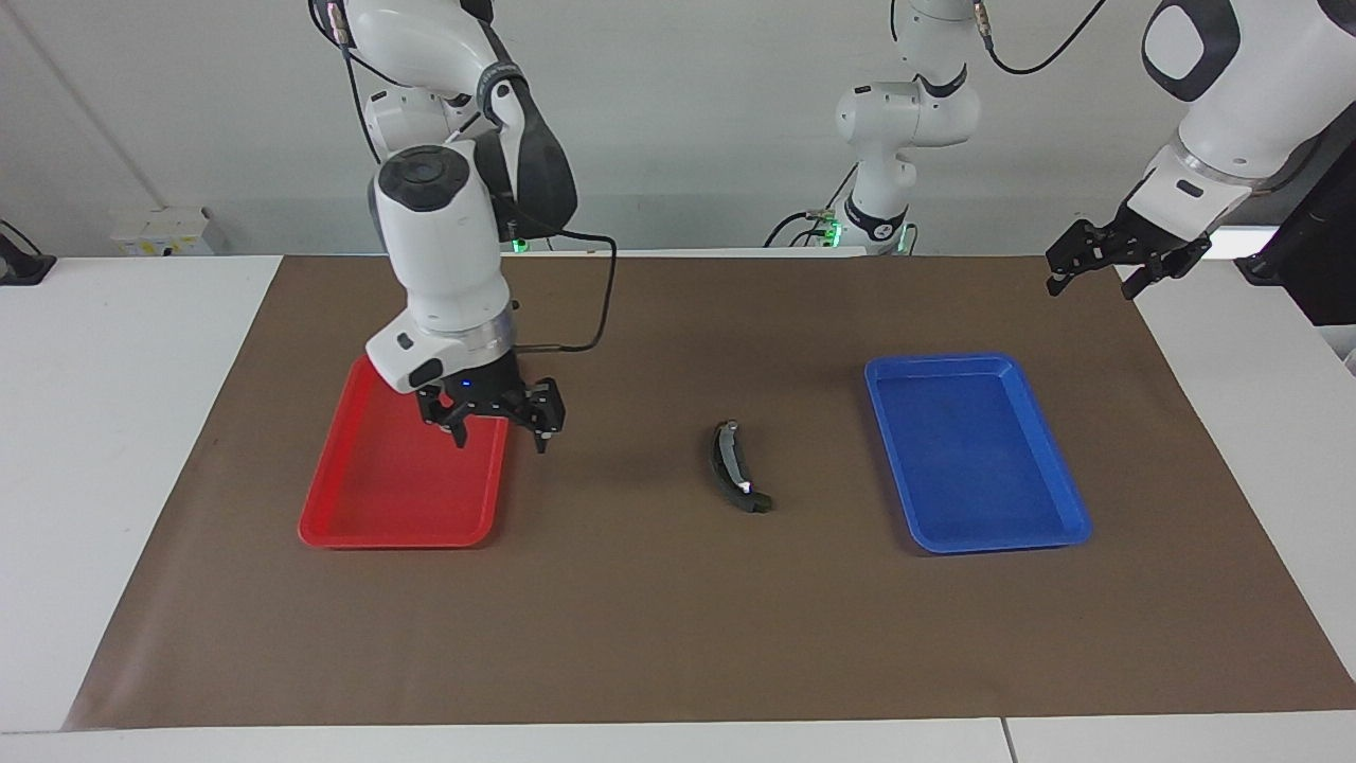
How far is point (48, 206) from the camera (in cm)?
181.2
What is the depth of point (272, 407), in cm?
103.0
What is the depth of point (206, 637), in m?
0.831
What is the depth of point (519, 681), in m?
0.810
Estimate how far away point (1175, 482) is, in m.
0.992
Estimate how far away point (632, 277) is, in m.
1.217
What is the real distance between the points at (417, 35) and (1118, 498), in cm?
110.0
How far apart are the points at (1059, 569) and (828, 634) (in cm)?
34.6
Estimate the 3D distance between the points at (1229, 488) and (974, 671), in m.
0.536
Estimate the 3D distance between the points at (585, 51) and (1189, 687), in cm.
162.5
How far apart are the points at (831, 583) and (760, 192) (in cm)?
131.1
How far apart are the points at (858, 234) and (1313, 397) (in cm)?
81.2
